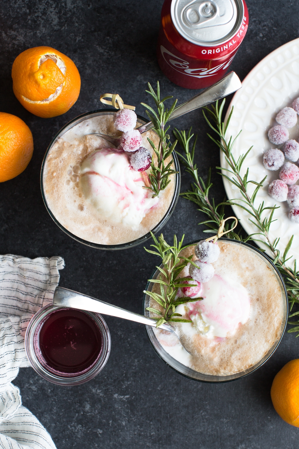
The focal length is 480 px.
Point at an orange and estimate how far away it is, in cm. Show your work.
Position in the image: (45, 81)
Edge pixels: (22, 53), (67, 110)
Apparent size = √((67 - 22)² + (110 - 53)²) = 73 px
Actual size ≈ 6.1 cm
Distance from the camera = focal length · actual size / apparent size = 480 · 6.1 / 73 = 40.1 cm
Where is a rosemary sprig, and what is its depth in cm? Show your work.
Position in the image: (163, 146)
Edge pixels: (158, 81), (158, 195)
Apparent size = 195 - 81 = 114 px
Actual size ≈ 8.6 cm
Distance from the camera = focal length · actual size / apparent size = 480 · 8.6 / 114 = 36.2 cm
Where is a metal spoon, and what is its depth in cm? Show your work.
Position in the image: (193, 102)
Edge pixels: (87, 135), (240, 81)
Apparent size = √((240 - 87)² + (135 - 81)²) = 162 px
Actual size ≈ 12.2 cm
Distance from the camera = focal length · actual size / apparent size = 480 · 12.2 / 162 = 36.1 cm
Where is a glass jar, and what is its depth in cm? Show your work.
Position in the image: (42, 362)
Edge pixels: (25, 339), (107, 359)
Apparent size = √((107 - 25)² + (359 - 339)²) = 84 px
Actual size ≈ 7.4 cm
Distance from the camera = focal length · actual size / apparent size = 480 · 7.4 / 84 = 42.3 cm
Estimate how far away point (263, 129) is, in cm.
44.1
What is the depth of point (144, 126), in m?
0.38
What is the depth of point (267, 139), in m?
0.44
